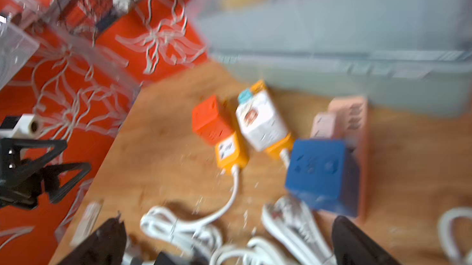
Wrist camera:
The axial distance from the jaws to the orange-red plug cube at x=212, y=125 is 11.3 in.
From the hand's current position, the orange-red plug cube at x=212, y=125 is to the left.
